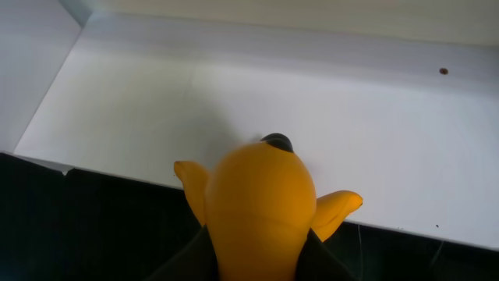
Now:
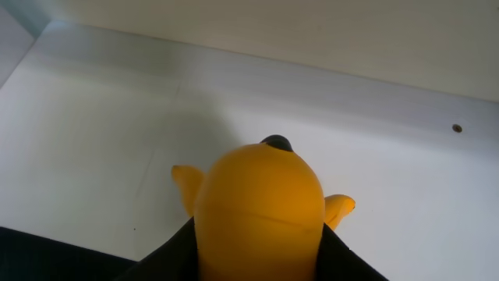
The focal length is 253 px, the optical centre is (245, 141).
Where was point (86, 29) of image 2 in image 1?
[119, 16]
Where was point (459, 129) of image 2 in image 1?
[445, 72]
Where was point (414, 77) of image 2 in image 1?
[403, 30]
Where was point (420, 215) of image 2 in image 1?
[407, 143]
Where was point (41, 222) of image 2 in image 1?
[102, 162]
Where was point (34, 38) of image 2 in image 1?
[81, 27]
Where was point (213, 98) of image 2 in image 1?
[227, 63]
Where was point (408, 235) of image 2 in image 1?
[395, 158]
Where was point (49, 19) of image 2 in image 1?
[90, 12]
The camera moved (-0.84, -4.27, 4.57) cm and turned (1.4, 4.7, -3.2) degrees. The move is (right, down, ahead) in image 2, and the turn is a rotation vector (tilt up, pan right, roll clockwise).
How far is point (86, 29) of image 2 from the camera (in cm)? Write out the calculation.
In image 1: (119, 16)
Lens distortion: small
Without the rotation = (119, 16) rotated by (-1.4, -4.7, 3.2) degrees = (101, 11)
Parallax in y = 11 - 29 = -18 px
Pixels from centre = 11 - 141 = -130 px
Depth = (focal length * move down - pixels from centre * move ahead) / parallax = (253 * (-4.27) - (-130) * 4.57) / (-18) = (-1080.31 - (-594.1)) / (-18) = -486.21 / (-18) = 27.0 cm
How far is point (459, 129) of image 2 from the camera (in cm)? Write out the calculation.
In image 1: (445, 72)
Lens distortion: small
Without the rotation = (445, 72) rotated by (-1.4, -4.7, 3.2) degrees = (415, 92)
Parallax in x = 415 - 459 = -44 px
Pixels from centre = 415 - 245 = 170 px
Depth = (focal length * move right - pixels from centre * move ahead) / parallax = (253 * (-0.84) - 170 * 4.57) / (-44) = (-212.52 - 776.9) / (-44) = -989.42 / (-44) = 22.5 cm
